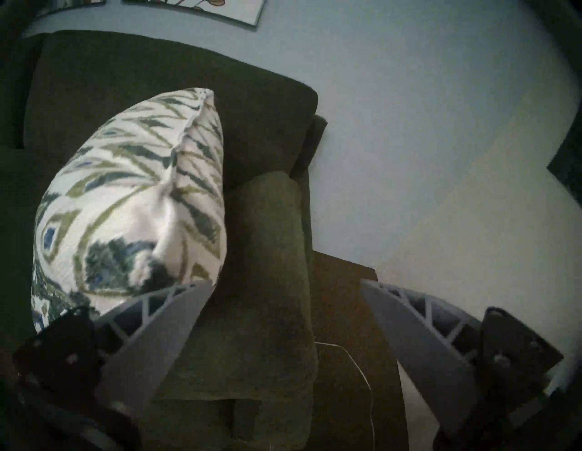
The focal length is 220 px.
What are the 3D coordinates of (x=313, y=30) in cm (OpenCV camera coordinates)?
(9.6, -70.7, 71.1)

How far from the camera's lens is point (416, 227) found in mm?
1295

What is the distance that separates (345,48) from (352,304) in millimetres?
1287

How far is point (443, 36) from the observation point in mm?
648

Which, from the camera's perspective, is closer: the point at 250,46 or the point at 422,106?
the point at 250,46

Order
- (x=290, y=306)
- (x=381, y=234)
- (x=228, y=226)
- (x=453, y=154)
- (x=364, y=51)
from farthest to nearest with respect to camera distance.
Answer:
(x=381, y=234) → (x=453, y=154) → (x=364, y=51) → (x=228, y=226) → (x=290, y=306)

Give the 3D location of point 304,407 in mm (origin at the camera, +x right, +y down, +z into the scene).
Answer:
(28, 297, 320)

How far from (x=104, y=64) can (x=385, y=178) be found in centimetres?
121.0

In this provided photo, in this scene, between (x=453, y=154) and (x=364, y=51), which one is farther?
(x=453, y=154)

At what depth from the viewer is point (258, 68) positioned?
1.875 ft

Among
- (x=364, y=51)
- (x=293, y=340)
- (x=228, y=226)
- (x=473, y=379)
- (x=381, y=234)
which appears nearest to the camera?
(x=473, y=379)

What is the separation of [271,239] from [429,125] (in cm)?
96.3

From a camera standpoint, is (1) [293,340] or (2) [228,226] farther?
(2) [228,226]

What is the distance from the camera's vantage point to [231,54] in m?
0.78

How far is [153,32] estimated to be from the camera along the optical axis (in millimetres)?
709

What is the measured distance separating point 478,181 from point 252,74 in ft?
3.68

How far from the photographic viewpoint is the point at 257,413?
0.30 m

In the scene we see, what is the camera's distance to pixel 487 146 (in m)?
0.91

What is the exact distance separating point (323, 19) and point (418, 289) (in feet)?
4.38

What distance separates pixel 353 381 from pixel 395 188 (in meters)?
0.99

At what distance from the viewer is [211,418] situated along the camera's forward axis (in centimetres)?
34.0

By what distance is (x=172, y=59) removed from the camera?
0.52 m

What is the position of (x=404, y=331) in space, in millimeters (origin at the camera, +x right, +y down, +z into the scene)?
(44, 40, 77)
